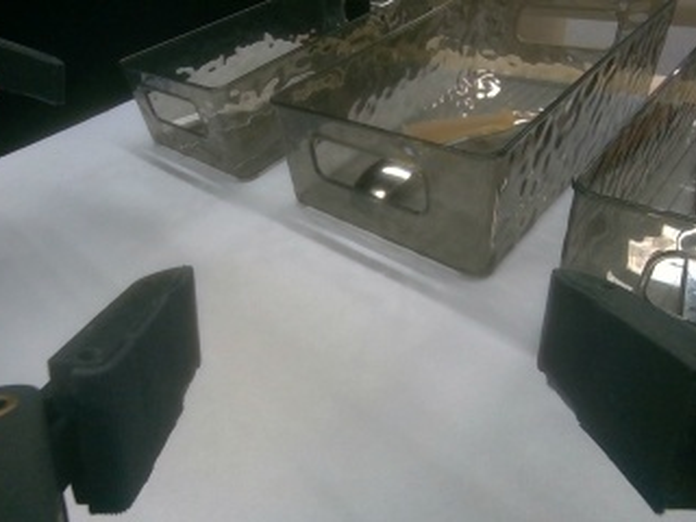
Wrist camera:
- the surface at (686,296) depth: 18.0 centimeters
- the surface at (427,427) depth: 20.1 centimeters
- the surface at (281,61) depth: 35.0 centimeters
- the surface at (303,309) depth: 26.0 centimeters
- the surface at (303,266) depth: 28.6 centimeters
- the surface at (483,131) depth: 34.8 centimeters
